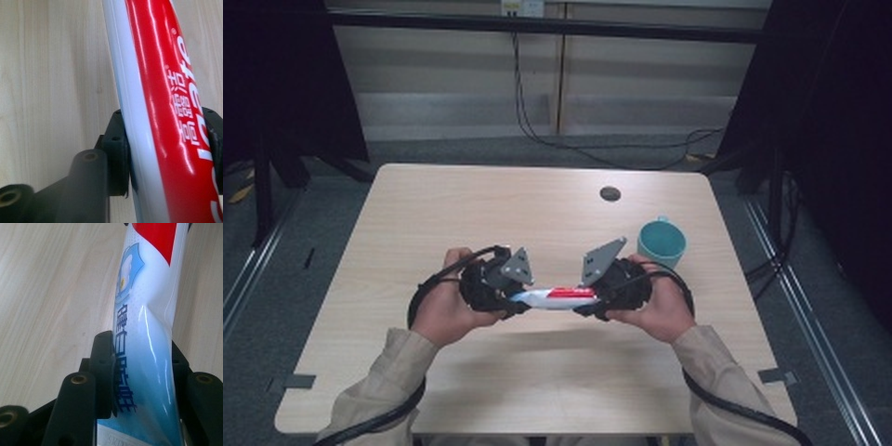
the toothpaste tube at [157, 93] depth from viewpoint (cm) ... 7.4
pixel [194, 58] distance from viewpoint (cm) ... 19.8
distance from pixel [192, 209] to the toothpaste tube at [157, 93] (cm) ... 4.2
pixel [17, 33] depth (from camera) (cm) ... 20.3
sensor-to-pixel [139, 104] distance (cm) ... 7.6
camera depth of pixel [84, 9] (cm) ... 21.2
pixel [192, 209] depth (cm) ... 6.4
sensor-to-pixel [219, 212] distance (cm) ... 6.5
